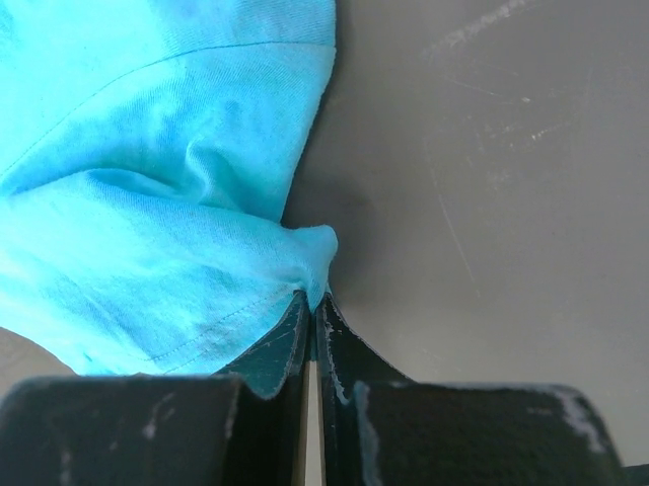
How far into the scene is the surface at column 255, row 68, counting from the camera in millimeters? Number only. 109
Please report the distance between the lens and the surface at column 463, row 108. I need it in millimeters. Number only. 116
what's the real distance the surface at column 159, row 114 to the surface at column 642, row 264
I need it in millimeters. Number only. 160
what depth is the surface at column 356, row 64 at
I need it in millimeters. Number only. 116
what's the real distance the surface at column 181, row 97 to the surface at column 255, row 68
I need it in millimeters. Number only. 25
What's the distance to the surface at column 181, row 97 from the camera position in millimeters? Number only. 117
